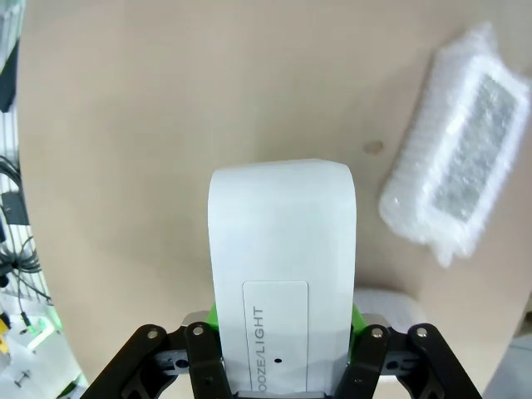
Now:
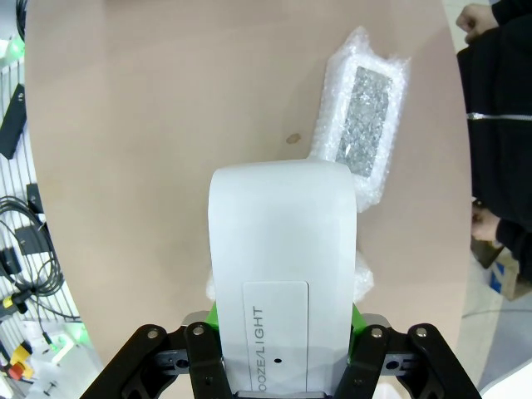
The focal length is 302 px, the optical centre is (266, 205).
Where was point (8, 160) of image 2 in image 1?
[3, 112]
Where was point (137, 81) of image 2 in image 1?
[167, 29]
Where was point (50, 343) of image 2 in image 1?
[28, 325]
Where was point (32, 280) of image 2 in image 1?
[16, 252]
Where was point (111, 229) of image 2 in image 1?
[105, 225]
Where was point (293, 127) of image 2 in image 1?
[377, 132]
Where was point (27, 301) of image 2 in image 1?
[10, 274]
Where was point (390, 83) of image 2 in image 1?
[515, 105]
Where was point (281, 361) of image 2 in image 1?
moved
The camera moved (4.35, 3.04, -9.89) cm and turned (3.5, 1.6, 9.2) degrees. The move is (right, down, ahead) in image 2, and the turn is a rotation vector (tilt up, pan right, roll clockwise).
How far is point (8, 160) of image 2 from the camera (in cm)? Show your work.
Match in image 1: (3, 112)
Lens distortion: too large to triangulate
Depth ≈ 46.7 cm
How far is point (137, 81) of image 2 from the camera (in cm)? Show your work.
Match in image 1: (167, 29)
Lens distortion: too large to triangulate
Depth ≈ 31.7 cm
